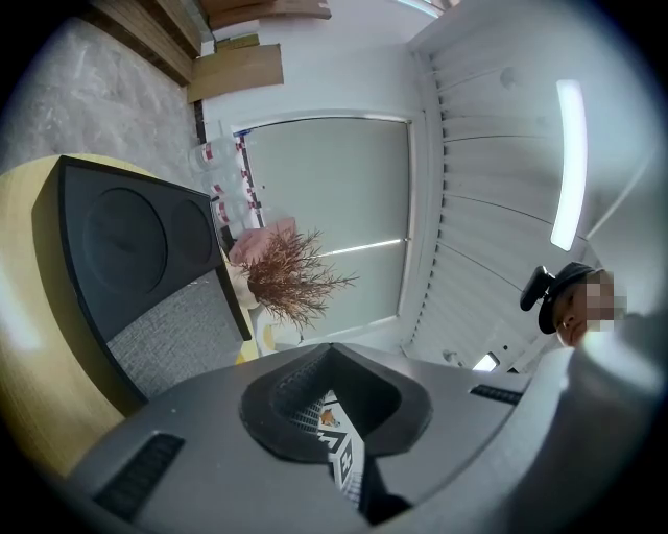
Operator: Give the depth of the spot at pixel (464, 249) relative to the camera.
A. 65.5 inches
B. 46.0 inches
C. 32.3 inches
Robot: A
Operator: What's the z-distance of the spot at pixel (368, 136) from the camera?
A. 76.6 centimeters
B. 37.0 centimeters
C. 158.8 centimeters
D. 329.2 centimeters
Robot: C
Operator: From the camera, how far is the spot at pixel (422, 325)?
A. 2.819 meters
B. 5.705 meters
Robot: A
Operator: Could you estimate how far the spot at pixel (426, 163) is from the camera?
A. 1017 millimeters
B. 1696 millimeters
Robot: B
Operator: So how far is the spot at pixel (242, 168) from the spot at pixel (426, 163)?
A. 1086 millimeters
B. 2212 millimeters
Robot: B
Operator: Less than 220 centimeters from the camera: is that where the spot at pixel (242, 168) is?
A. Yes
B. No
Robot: A
